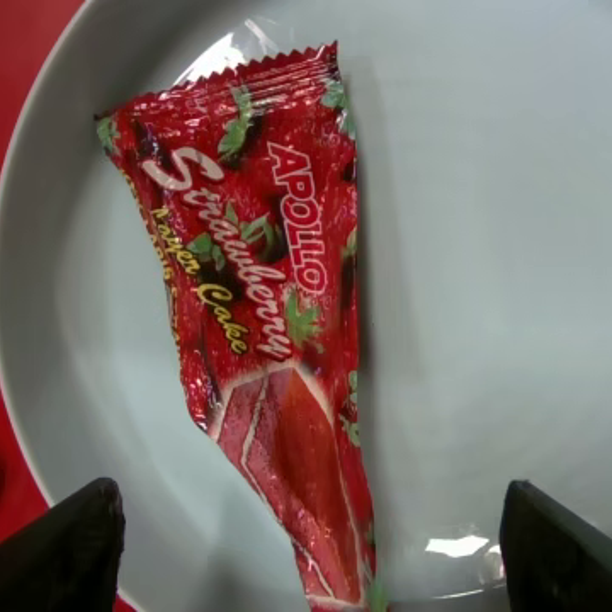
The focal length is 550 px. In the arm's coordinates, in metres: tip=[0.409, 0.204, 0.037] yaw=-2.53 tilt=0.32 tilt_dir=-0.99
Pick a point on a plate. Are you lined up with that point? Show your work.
Plate: at (609, 141)
Going straight down, the gripper lands at: (309, 447)
Error right in the image ≈ 0.067 m
Error up in the image ≈ 0.069 m
Image right, in the arm's axes = (cos(yaw), sin(yaw)) = (cos(-2.53), sin(-2.53)) = (-0.819, -0.574)
Image up, in the arm's axes = (-sin(yaw), cos(yaw)) = (0.574, -0.819)
Move = error right * image right + error up * image up = 0.067 * (-0.819, -0.574) + 0.069 * (0.574, -0.819) = (-0.015, -0.095) m
Goal = tip + move = (0.409, 0.204) + (-0.015, -0.095) = (0.394, 0.109) m
Length of the move = sqrt((-0.015)^2 + (-0.095)^2) = 0.096 m
Lined up (within 0.02 m)? 0.096 >= 0.02, so no
